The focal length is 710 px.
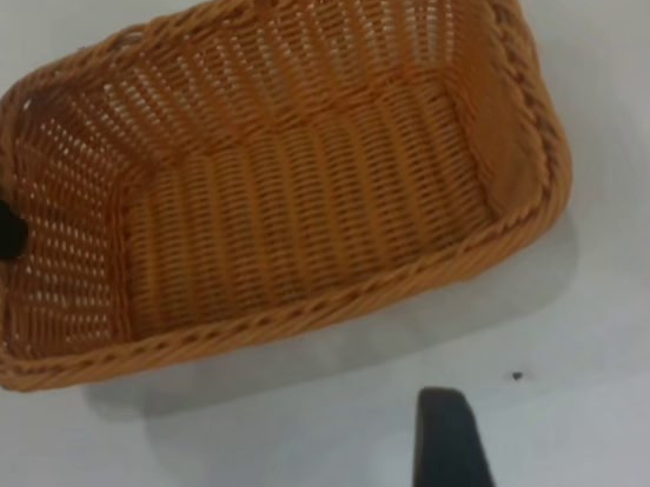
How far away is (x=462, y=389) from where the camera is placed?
1.189 feet

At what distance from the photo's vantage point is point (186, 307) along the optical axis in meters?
0.41

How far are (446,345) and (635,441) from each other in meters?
0.10

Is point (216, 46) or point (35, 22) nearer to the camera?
point (216, 46)

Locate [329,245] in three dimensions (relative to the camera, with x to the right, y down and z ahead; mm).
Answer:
(2, 1, 400)

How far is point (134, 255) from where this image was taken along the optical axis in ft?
1.43

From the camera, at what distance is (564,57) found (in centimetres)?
42.6

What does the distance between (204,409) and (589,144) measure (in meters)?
0.26

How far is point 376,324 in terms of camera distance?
0.39 meters

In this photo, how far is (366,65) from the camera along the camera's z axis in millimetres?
420

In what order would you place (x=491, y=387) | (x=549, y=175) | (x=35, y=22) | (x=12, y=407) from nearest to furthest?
1. (x=549, y=175)
2. (x=491, y=387)
3. (x=12, y=407)
4. (x=35, y=22)

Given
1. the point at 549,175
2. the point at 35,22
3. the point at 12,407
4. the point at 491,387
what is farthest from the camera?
the point at 35,22

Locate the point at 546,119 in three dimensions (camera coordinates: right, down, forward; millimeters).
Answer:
(93, -52, 307)

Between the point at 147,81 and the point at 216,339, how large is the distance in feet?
0.57

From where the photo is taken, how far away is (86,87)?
0.40m

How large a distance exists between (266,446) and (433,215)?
153mm

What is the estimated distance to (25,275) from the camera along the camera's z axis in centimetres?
35.7

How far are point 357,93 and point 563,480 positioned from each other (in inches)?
9.44

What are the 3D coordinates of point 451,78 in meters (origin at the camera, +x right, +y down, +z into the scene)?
(0.071, -0.093, 0.411)

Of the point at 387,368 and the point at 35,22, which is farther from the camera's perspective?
the point at 35,22

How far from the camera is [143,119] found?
42.6 cm

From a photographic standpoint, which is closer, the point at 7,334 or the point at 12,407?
the point at 7,334

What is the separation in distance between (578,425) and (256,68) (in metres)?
0.25
